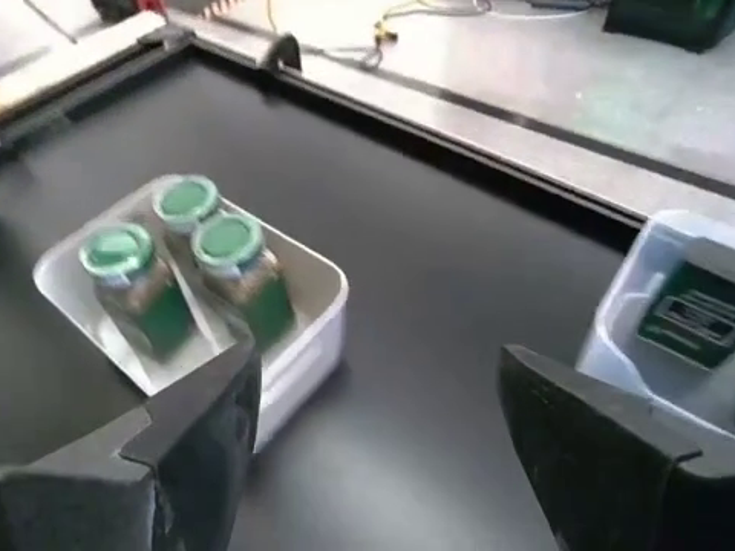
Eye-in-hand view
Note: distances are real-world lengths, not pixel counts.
The point at 65,302 lies at a distance from the point at 40,253 of about 0.160 m.
Of the point at 65,302 and the point at 486,58, the one in front from the camera's view is the point at 65,302.
The distance from the camera to the point at 29,510 is 0.037 m.
The z-distance from the camera to the point at 164,392 is 0.077 m.
Of the point at 40,253 and the point at 708,365, the camera is farther from the point at 40,253.
From where the picture was taken, the point at 584,42 is about 2.376 m away.
